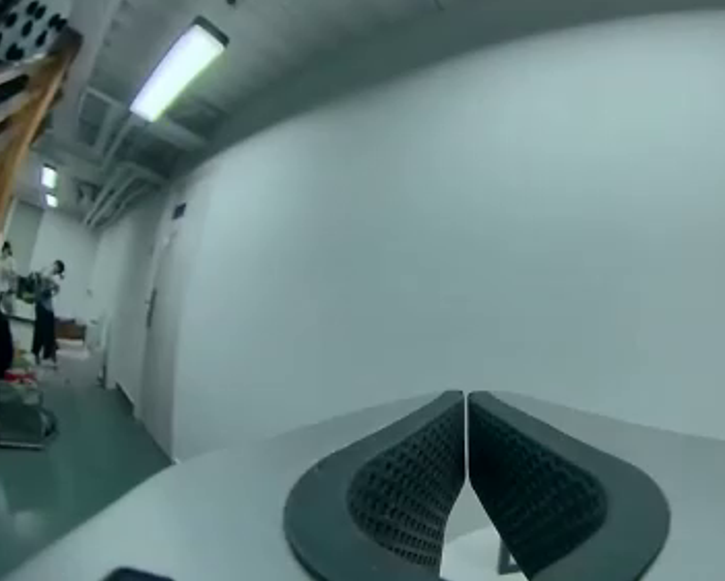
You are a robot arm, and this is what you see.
the point at (197, 94) camera distance (feet): 7
proximity winner the point at (263, 383) vs the point at (505, 42): point at (505, 42)
greater camera distance (the point at (529, 17), the point at (387, 56)): point at (387, 56)
Euclidean distance the point at (529, 17) to the point at (263, 383) (feet): 6
the point at (364, 147) depth (from camera) (feet): 4
spatial distance the point at (364, 147) to the point at (505, 42) (feet): 2
